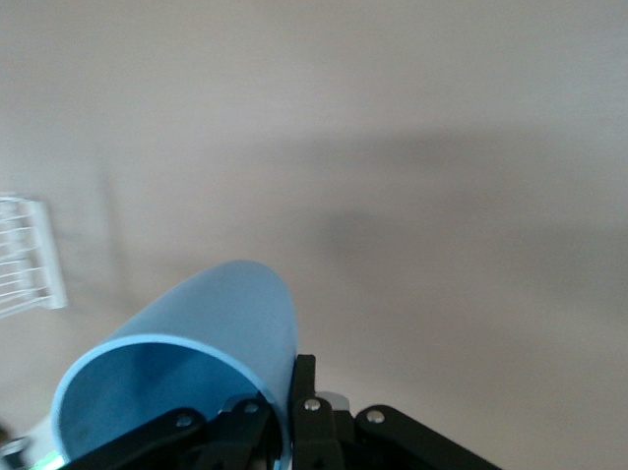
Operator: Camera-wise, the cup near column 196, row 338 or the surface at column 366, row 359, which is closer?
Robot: The cup near column 196, row 338
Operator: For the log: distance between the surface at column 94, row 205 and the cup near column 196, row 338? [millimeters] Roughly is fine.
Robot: 647 millimetres
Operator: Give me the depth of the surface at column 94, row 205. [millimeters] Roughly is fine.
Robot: 657 millimetres
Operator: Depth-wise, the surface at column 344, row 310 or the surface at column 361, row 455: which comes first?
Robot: The surface at column 361, row 455
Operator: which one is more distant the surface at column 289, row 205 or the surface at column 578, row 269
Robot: The surface at column 289, row 205
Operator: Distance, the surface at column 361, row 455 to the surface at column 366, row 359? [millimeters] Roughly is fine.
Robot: 353 millimetres
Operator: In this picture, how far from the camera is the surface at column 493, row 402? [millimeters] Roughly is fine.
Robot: 381 millimetres
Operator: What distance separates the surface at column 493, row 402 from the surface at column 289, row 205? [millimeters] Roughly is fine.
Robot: 301 millimetres
